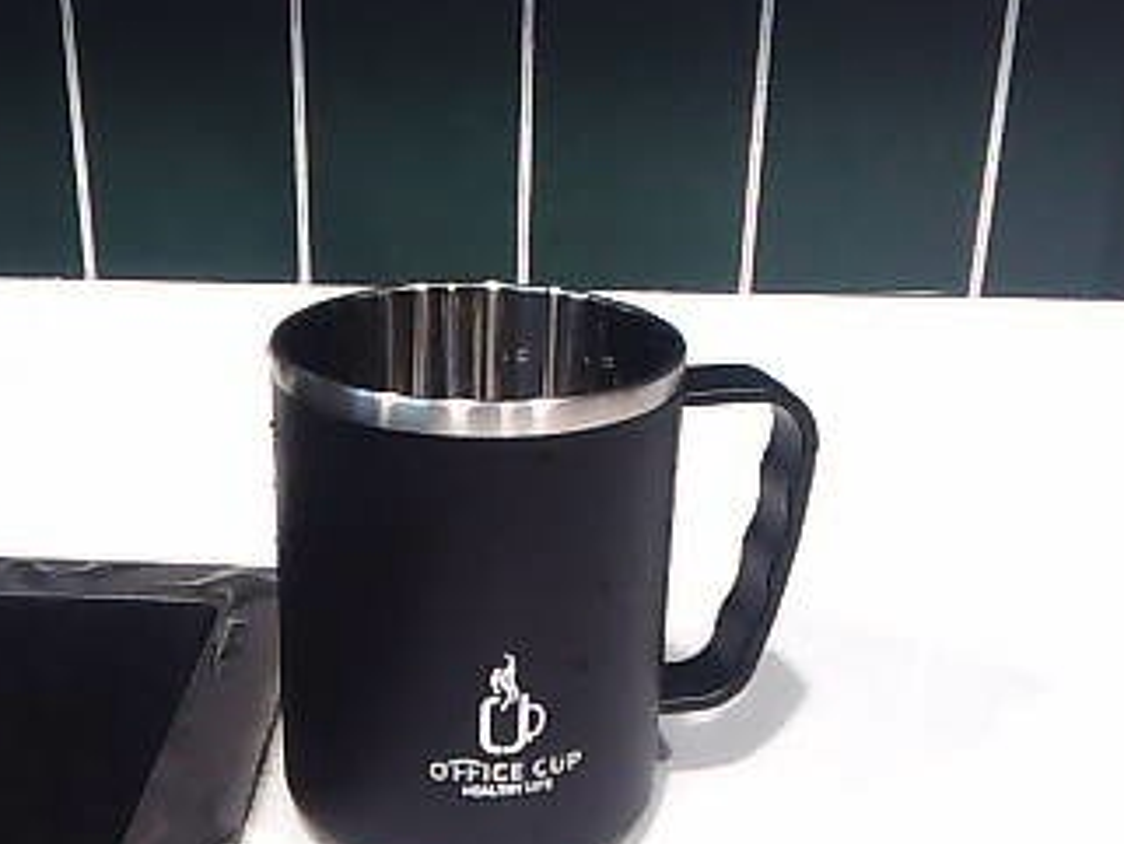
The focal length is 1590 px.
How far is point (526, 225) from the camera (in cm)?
54.8
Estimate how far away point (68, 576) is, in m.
0.46
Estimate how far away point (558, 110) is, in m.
0.53
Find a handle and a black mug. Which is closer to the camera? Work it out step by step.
Handle: pixel (698, 681), depth ≈ 35.9 cm
Black mug: pixel (474, 436), depth ≈ 28.7 cm
Compare the depths: 28.7 < 35.9
Closer: black mug
